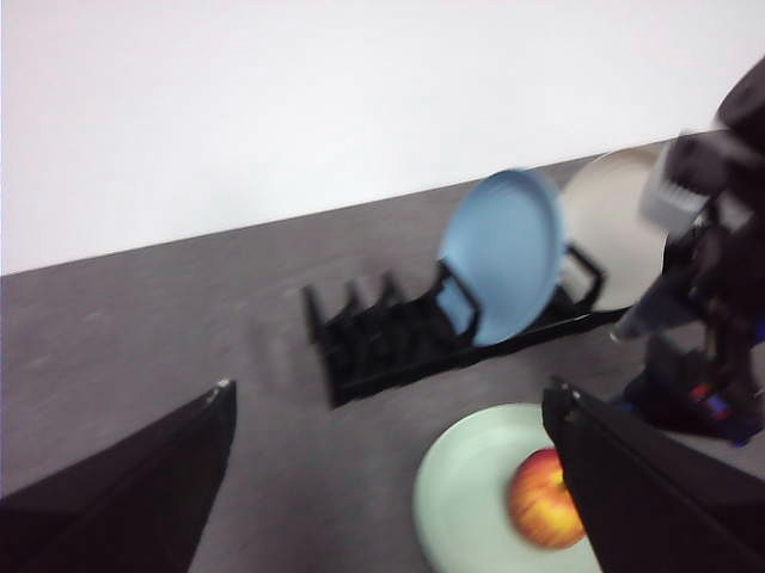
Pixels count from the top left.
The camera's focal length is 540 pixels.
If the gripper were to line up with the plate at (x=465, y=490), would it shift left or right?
Right
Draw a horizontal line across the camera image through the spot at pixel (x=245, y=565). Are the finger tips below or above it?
Above
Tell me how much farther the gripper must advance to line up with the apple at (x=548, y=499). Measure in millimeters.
Approx. 233 mm
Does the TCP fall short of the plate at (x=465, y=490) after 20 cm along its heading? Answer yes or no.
Yes
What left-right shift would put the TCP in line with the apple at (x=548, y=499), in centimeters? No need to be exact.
12 cm to the right
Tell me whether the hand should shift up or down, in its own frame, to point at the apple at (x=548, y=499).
Down
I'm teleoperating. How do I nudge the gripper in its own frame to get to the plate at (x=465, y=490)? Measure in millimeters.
66 mm to the right, 271 mm down and 280 mm forward
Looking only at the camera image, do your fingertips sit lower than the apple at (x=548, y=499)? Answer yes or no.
No
